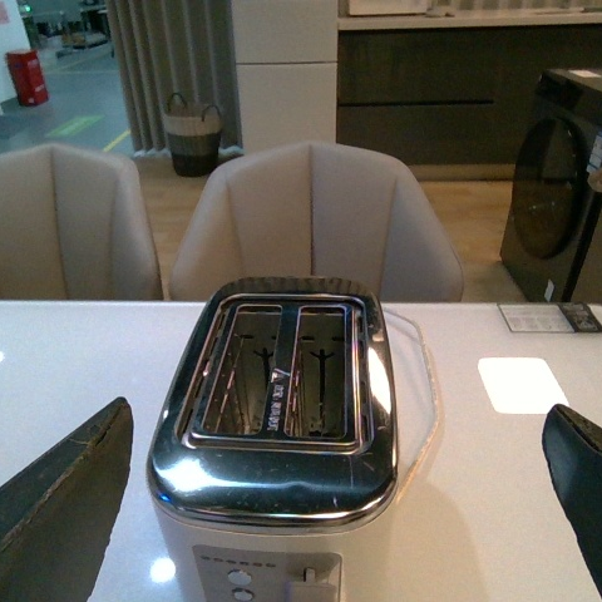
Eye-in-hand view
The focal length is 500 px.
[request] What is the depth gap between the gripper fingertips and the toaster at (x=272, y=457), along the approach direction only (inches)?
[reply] About 5.2 inches
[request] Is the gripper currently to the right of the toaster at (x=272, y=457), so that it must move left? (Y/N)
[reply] Y
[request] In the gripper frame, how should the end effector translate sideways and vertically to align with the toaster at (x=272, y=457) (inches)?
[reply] Left by 0.9 inches, down by 6.0 inches
